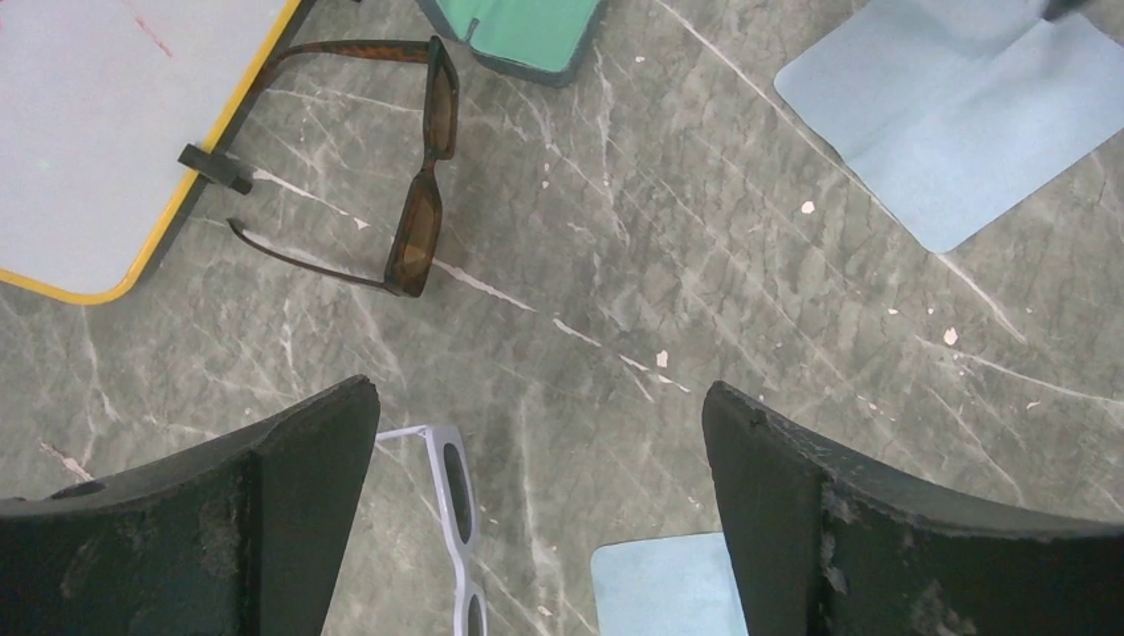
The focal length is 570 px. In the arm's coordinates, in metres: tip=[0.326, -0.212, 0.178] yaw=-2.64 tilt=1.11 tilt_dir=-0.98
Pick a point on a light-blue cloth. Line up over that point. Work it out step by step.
Light-blue cloth: at (957, 93)
Going straight down, the gripper lands at: (602, 419)
Error right in the image ≈ 0.190 m
Error up in the image ≈ 0.170 m
Image right, in the arm's axes = (cos(yaw), sin(yaw)) = (cos(-2.64), sin(-2.64)) = (-0.877, -0.481)
Image up, in the arm's axes = (-sin(yaw), cos(yaw)) = (0.481, -0.877)
Move = error right · image right + error up · image up = 0.190 · (-0.877, -0.481) + 0.170 · (0.481, -0.877) = (-0.085, -0.240) m
New position = tip + move = (0.326, -0.212) + (-0.085, -0.240) = (0.241, -0.452) m
Distance to move = √((-0.085)² + (-0.240)²) = 0.255 m
Already lined up (within 0.02 m)? 0.255 ≥ 0.02, so no
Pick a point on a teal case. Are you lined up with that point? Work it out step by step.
Teal case: at (528, 36)
Going straight down, the gripper lands at: (602, 419)
Error right in the image ≈ -0.042 m
Error up in the image ≈ 0.221 m
Image right, in the arm's axes = (cos(yaw), sin(yaw)) = (cos(-2.64), sin(-2.64)) = (-0.877, -0.481)
Image up, in the arm's axes = (-sin(yaw), cos(yaw)) = (0.481, -0.877)
Move = error right · image right + error up · image up = -0.042 · (-0.877, -0.481) + 0.221 · (0.481, -0.877) = (0.143, -0.174) m
New position = tip + move = (0.326, -0.212) + (0.143, -0.174) = (0.469, -0.386) m
Distance to move = √(0.143² + (-0.174)²) = 0.225 m
Lined up (within 0.02 m)? 0.225 ≥ 0.02, so no
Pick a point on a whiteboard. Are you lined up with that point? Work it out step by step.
Whiteboard: at (126, 72)
Going straight down, the gripper lands at: (602, 419)
Error right in the image ≈ -0.264 m
Error up in the image ≈ 0.188 m
Image right, in the arm's axes = (cos(yaw), sin(yaw)) = (cos(-2.64), sin(-2.64)) = (-0.877, -0.481)
Image up, in the arm's axes = (-sin(yaw), cos(yaw)) = (0.481, -0.877)
Move = error right · image right + error up · image up = -0.264 · (-0.877, -0.481) + 0.188 · (0.481, -0.877) = (0.322, -0.038) m
New position = tip + move = (0.326, -0.212) + (0.322, -0.038) = (0.648, -0.250) m
Distance to move = √(0.322² + (-0.038)²) = 0.324 m
Lined up (within 0.02 m)? 0.324 ≥ 0.02, so no
